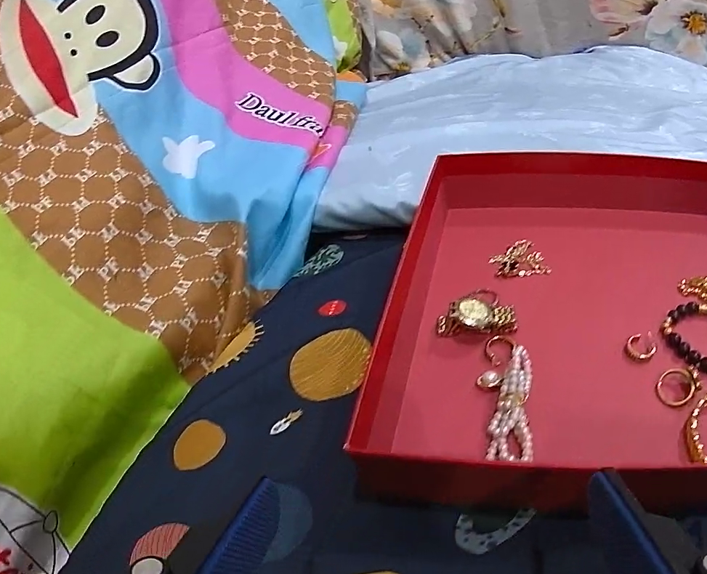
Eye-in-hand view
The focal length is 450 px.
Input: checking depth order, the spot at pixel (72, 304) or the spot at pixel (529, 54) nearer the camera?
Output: The spot at pixel (72, 304)
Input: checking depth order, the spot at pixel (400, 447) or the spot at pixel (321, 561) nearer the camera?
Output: The spot at pixel (321, 561)
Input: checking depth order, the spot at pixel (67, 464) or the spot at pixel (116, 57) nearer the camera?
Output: The spot at pixel (67, 464)
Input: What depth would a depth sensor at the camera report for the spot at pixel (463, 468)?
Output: 144 millimetres
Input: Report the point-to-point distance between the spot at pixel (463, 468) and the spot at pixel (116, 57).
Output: 467 millimetres
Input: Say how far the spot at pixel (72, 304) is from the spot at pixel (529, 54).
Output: 1082 millimetres
